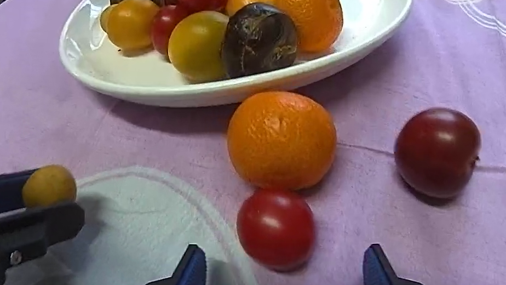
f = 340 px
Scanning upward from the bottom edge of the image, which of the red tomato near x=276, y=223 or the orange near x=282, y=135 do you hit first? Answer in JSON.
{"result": "the red tomato"}
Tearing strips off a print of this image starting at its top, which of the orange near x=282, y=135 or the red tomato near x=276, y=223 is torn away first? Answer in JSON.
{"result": "the orange"}
